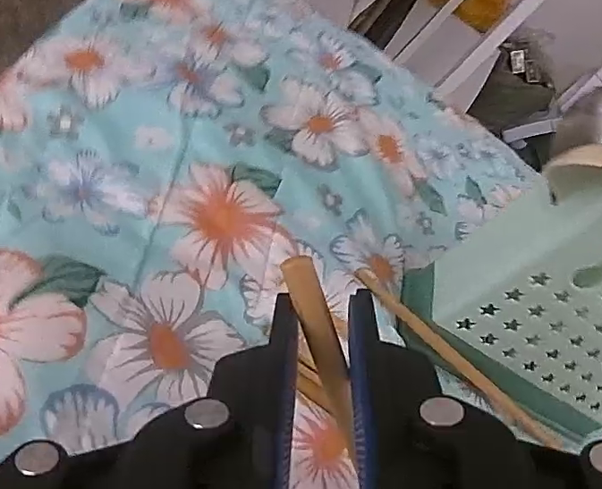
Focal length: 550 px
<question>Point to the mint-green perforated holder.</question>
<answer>(580, 322)</answer>
